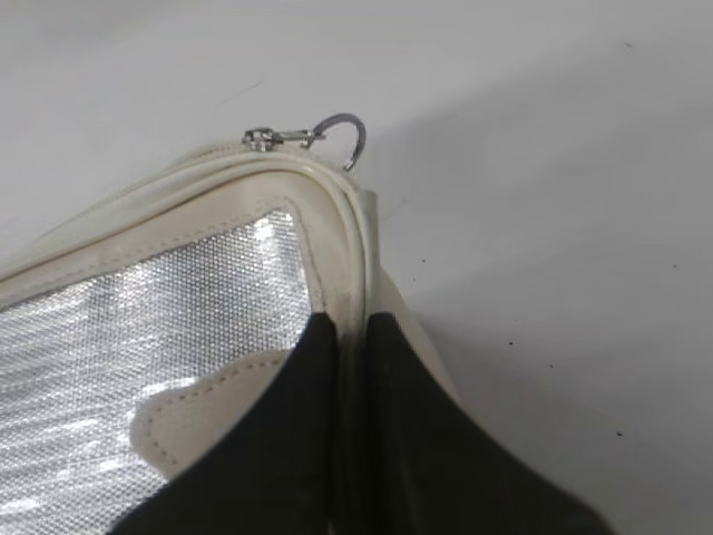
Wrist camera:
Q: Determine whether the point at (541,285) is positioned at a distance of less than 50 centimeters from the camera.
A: yes
